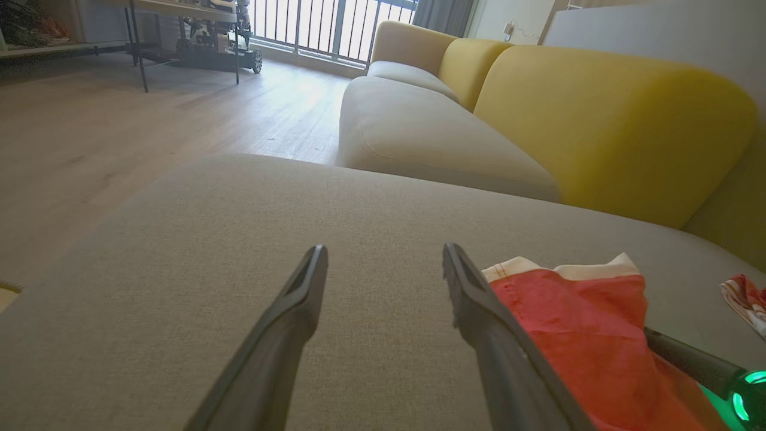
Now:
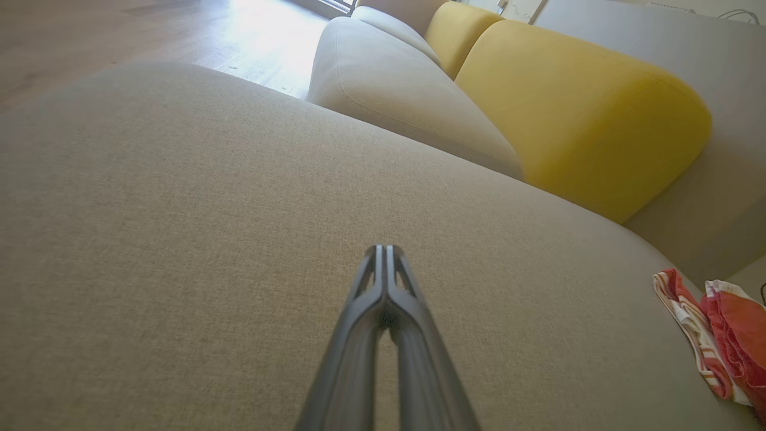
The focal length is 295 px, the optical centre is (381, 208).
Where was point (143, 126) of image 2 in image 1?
[206, 220]
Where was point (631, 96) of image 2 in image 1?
[657, 98]
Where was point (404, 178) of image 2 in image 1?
[434, 226]
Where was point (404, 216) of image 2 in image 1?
[438, 266]
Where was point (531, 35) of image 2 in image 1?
[543, 55]
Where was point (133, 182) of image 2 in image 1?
[204, 271]
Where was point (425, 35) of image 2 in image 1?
[438, 74]
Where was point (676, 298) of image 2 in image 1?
[750, 307]
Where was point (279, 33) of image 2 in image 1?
[307, 100]
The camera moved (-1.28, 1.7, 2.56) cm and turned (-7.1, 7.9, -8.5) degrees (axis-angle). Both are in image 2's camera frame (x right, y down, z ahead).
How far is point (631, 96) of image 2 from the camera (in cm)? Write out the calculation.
Same point in image 1: (657, 98)
Lens distortion: too large to triangulate
Depth: about 63.6 cm
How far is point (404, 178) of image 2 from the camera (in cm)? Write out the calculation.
Same point in image 1: (434, 226)
Lens distortion: small
With the camera's turn undone = (434, 226) rotated by (7.1, -7.9, 8.5) degrees = (392, 194)
Disparity in y = 194 - 178 = 16 px
Pixels from centre = 194 - 208 = -14 px
Depth = (focal length * move down - pixels from centre * move ahead) / disparity = (295 * 1.7 - (-14) * 2.56) / 16 = (501.5 - (-35.84)) / 16 = 537.34 / 16 = 33.6 cm
